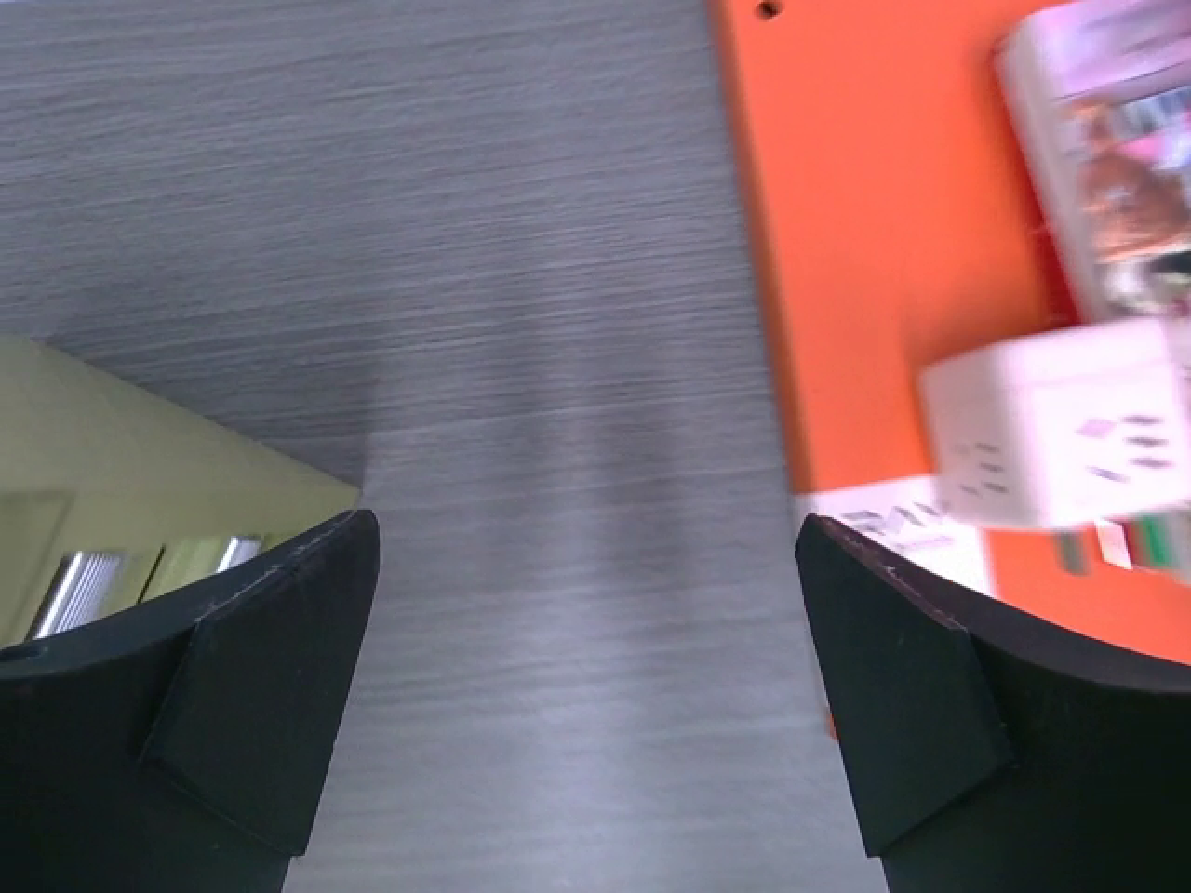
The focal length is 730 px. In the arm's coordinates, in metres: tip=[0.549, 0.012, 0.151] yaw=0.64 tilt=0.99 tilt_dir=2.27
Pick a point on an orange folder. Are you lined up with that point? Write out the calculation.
Orange folder: pixel (886, 194)
Going straight down, the gripper lands at: (617, 530)
Error right in the picture: about 0.100 m
Error up in the picture: about 0.125 m
Picture right, in the arm's axes = (cos(yaw), sin(yaw)) = (cos(0.64), sin(0.64)) = (0.802, 0.597)
Picture up, in the arm's axes = (-sin(yaw), cos(yaw)) = (-0.597, 0.802)
Move = error right * picture right + error up * picture up = 0.100 * (0.802, 0.597) + 0.125 * (-0.597, 0.802) = (0.006, 0.160) m
Target = tip + move = (0.549, 0.012) + (0.006, 0.160) = (0.555, 0.172) m
Distance to move = sqrt(0.006^2 + 0.160^2) = 0.160 m
Lined up (within 0.02 m)? 0.160 >= 0.02, so no
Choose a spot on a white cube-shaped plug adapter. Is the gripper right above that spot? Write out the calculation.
White cube-shaped plug adapter: pixel (1061, 432)
Going straight down, the gripper lands at: (617, 530)
Error right in the picture: about 0.132 m
Error up in the picture: about 0.030 m
Picture right, in the arm's axes = (cos(yaw), sin(yaw)) = (cos(0.64), sin(0.64)) = (0.802, 0.597)
Picture up, in the arm's axes = (-sin(yaw), cos(yaw)) = (-0.597, 0.802)
Move = error right * picture right + error up * picture up = 0.132 * (0.802, 0.597) + 0.030 * (-0.597, 0.802) = (0.088, 0.103) m
Target = tip + move = (0.549, 0.012) + (0.088, 0.103) = (0.637, 0.115) m
Distance to move = sqrt(0.088^2 + 0.103^2) = 0.135 m
Lined up (within 0.02 m)? 0.135 >= 0.02, so no
